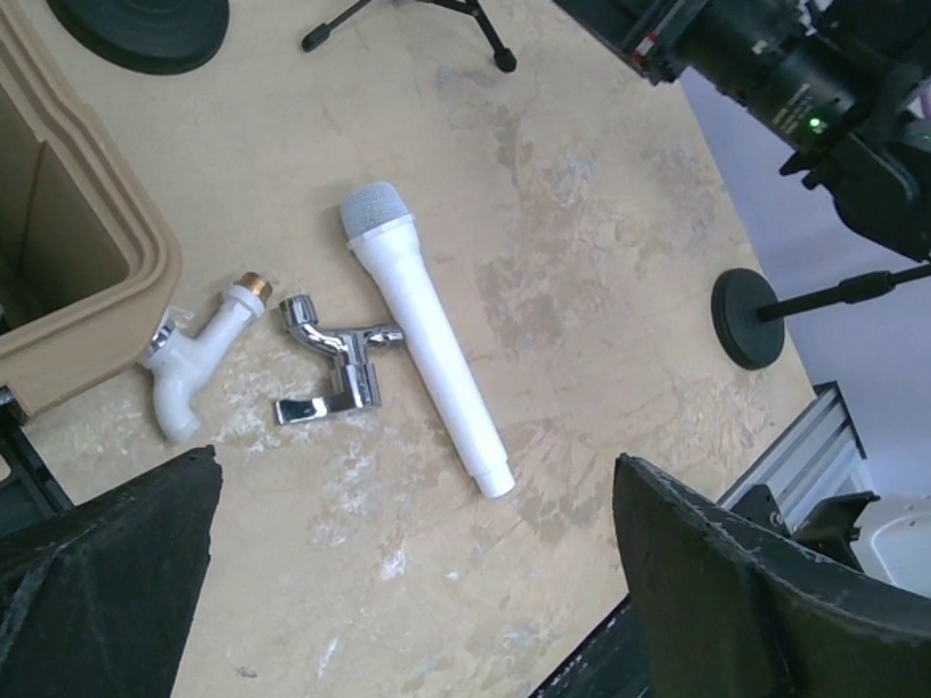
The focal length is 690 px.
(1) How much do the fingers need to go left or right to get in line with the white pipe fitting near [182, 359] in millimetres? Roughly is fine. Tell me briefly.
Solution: Probably 144 millimetres to the left.
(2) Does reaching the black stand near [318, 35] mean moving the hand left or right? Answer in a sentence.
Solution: For the black stand near [318, 35], it's left.
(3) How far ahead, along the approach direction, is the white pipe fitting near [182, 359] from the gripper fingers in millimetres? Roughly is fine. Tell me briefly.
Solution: Close to 173 millimetres.
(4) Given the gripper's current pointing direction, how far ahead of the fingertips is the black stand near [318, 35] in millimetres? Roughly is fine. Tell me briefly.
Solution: 417 millimetres or so.
